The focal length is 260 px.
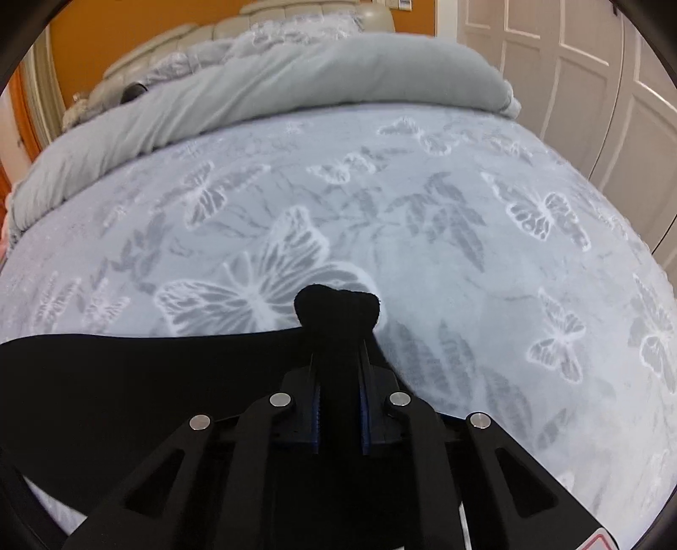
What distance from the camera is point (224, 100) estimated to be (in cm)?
36.9

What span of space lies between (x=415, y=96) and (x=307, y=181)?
34.0 centimetres

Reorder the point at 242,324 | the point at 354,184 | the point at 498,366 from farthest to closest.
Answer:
the point at 354,184
the point at 242,324
the point at 498,366

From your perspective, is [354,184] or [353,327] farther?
[354,184]

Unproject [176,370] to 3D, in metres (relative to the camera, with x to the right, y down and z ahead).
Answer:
(-0.098, 0.051, 0.130)

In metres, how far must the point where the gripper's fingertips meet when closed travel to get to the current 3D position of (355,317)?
0.02

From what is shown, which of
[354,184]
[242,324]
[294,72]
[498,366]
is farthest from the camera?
[294,72]

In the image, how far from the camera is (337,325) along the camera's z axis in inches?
5.09

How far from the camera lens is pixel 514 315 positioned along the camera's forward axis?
143mm

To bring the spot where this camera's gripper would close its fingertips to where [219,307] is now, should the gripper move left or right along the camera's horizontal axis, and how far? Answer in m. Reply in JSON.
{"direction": "left", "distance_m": 0.081}

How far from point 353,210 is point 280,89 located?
0.35 metres

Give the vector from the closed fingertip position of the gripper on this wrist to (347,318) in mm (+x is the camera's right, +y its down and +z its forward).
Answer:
(3, -20, 2)

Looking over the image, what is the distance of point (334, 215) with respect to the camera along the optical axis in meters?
0.21

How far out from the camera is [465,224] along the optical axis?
0.20 metres

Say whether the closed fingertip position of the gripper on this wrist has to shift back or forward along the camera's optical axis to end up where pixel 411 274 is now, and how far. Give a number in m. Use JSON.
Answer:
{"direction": "forward", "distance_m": 0.039}

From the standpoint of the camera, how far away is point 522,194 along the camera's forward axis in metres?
0.22

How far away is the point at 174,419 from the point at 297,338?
8.8 centimetres

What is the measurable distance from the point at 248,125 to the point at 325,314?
17.04 inches

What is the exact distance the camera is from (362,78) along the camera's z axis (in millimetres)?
360

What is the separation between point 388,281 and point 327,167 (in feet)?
0.53

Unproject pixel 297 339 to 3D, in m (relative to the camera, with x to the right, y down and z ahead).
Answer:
(-0.023, 0.030, 0.142)

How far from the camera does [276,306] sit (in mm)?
160

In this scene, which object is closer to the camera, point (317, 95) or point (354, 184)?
point (354, 184)

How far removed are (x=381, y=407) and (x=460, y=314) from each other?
9.3 centimetres

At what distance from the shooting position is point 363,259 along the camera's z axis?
0.18m

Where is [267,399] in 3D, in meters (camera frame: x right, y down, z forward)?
(-0.024, 0.038, 0.079)

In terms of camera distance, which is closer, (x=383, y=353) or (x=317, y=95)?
(x=383, y=353)
